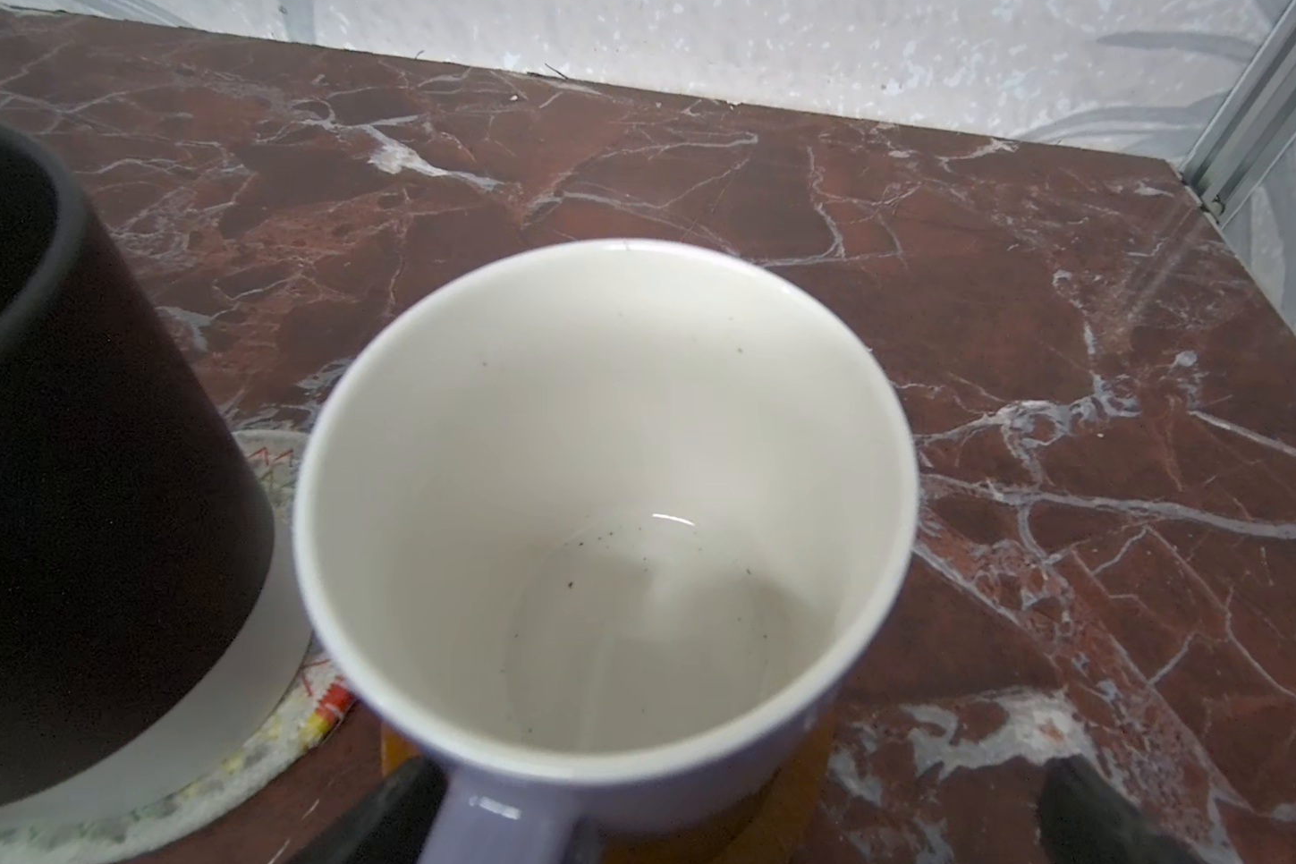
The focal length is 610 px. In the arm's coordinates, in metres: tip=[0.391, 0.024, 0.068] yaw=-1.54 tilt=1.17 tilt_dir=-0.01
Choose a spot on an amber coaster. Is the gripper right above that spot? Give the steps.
Amber coaster: at (716, 850)
Where the gripper would land: (725, 787)
Offset right in the image ≈ 0.003 m
Offset up in the image ≈ -0.001 m
Image right, in the arm's axes = (cos(yaw), sin(yaw)) = (cos(-1.54), sin(-1.54)) = (0.031, -1.000)
Image up, in the arm's axes = (-sin(yaw), cos(yaw)) = (1.000, 0.031)
Move = offset right * image right + offset up * image up = 0.003 * (0.031, -1.000) + (-0.001) * (1.000, 0.031) = (-0.001, -0.003) m
Goal = tip + move = (0.391, 0.024) + (-0.001, -0.003) = (0.390, 0.021) m
Length of the move = sqrt((-0.001)^2 + (-0.003)^2) = 0.003 m
Lined up (within 0.02 m)? 0.003 < 0.02, so yes
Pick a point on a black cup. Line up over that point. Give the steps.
Black cup: at (36, 457)
Where the gripper would land: (725, 787)
Offset right in the image ≈ -0.090 m
Offset up in the image ≈ 0.027 m
Image right, in the arm's axes = (cos(yaw), sin(yaw)) = (cos(-1.54), sin(-1.54)) = (0.031, -1.000)
Image up, in the arm's axes = (-sin(yaw), cos(yaw)) = (1.000, 0.031)
Move = offset right * image right + offset up * image up = -0.090 * (0.031, -1.000) + 0.027 * (1.000, 0.031) = (0.024, 0.091) m
Goal = tip + move = (0.391, 0.024) + (0.024, 0.091) = (0.415, 0.115) m
Length of the move = sqrt(0.024^2 + 0.091^2) = 0.094 m
Already lined up (within 0.02 m)? 0.094 >= 0.02, so no
